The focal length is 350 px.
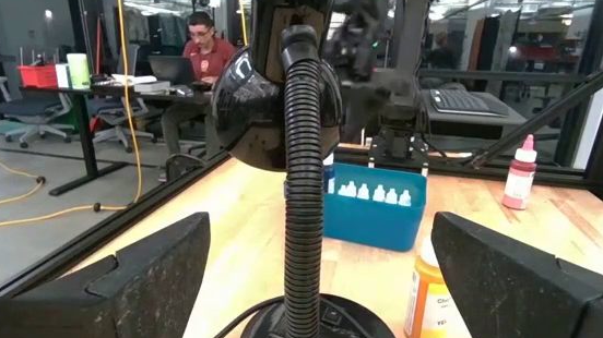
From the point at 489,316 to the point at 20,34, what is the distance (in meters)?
5.007

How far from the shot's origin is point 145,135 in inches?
142.72

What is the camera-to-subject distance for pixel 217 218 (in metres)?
0.514

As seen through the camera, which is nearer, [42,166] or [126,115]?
[42,166]

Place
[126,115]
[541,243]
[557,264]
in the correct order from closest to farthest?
[557,264] → [541,243] → [126,115]

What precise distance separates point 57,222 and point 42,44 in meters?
2.666

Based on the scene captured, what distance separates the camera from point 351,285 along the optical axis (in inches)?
15.17

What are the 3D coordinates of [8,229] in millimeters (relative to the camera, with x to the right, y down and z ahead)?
(-1722, 356, 2018)

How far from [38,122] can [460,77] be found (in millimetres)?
4182

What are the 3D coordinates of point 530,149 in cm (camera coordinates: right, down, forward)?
(35.8, -3.0, 55.9)

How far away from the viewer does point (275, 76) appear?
9.84 inches

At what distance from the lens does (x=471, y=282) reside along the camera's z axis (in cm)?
8.9

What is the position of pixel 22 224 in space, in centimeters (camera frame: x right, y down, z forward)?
(-168.8, 33.4, 208.1)

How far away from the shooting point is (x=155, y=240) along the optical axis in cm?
8.1

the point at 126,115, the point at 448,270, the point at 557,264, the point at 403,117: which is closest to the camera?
the point at 557,264

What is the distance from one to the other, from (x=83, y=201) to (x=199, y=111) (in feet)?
3.367

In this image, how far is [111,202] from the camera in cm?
244.7

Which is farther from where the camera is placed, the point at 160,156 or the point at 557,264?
the point at 160,156

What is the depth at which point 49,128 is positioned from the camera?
3557 millimetres

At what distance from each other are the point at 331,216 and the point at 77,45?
425.7 centimetres

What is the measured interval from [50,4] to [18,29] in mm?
508

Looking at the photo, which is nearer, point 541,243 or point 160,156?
point 541,243

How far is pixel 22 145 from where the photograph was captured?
3508mm
